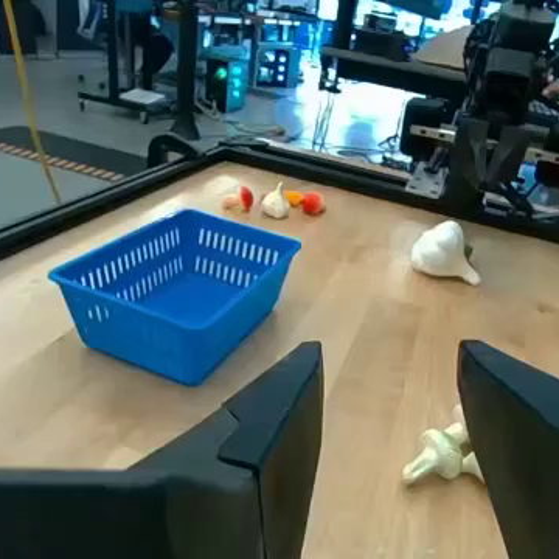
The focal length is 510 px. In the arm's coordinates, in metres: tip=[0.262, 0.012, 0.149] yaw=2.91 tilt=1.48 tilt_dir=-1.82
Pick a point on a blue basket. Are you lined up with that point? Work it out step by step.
Blue basket: at (171, 292)
Going straight down, the gripper lands: below the picture
Gap right in the picture ≈ -0.128 m
Gap up in the picture ≈ 0.279 m
Picture right, in the arm's axes = (cos(yaw), sin(yaw)) = (cos(2.91), sin(2.91)) = (-0.973, 0.230)
Picture up, in the arm's axes = (-sin(yaw), cos(yaw)) = (-0.230, -0.973)
Move = gap right · picture right + gap up · picture up = -0.128 · (-0.973, 0.230) + 0.279 · (-0.230, -0.973) = (0.060, -0.301) m
Goal = tip + move = (0.262, 0.012) + (0.060, -0.301) = (0.322, -0.289) m
Length of the move = √(0.060² + (-0.301)²) = 0.307 m
Lined up (within 0.02 m)? 0.307 ≥ 0.02, so no
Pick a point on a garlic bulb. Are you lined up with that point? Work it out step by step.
Garlic bulb: at (440, 261)
Going straight down, the gripper lands: below the picture
Gap right in the picture ≈ 0.108 m
Gap up in the picture ≈ 0.382 m
Picture right, in the arm's axes = (cos(yaw), sin(yaw)) = (cos(2.91), sin(2.91)) = (-0.973, 0.230)
Picture up, in the arm's axes = (-sin(yaw), cos(yaw)) = (-0.230, -0.973)
Move = gap right · picture right + gap up · picture up = 0.108 · (-0.973, 0.230) + 0.382 · (-0.230, -0.973) = (-0.193, -0.347) m
Goal = tip + move = (0.262, 0.012) + (-0.193, -0.347) = (0.069, -0.335) m
Length of the move = √((-0.193)² + (-0.347)²) = 0.397 m
Lined up (within 0.02 m)? 0.397 ≥ 0.02, so no
